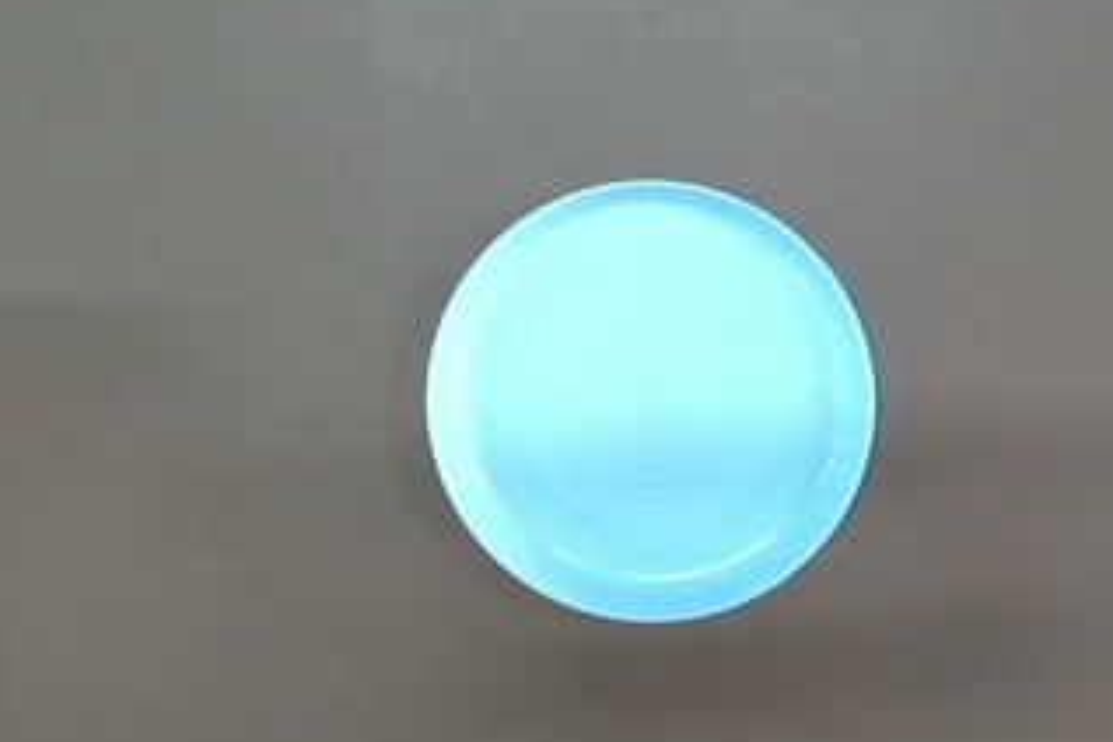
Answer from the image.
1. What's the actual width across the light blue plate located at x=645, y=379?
About 18.4 centimeters.
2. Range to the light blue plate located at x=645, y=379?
About 57.1 centimeters.
